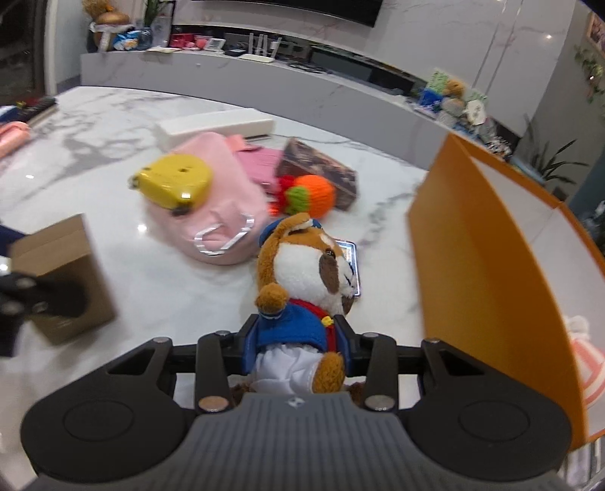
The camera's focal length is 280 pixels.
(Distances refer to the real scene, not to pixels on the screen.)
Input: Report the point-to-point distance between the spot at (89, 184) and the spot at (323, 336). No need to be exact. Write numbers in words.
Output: thirty-two centimetres
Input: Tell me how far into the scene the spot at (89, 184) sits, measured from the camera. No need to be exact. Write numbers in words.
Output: twenty-five centimetres
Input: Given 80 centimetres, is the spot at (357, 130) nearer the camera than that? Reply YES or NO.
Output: NO
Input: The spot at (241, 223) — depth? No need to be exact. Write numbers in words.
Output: twenty centimetres
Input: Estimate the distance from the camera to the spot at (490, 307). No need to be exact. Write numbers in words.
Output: fourteen centimetres
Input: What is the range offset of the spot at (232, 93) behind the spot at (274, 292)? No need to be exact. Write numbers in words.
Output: one hundred twenty-five centimetres
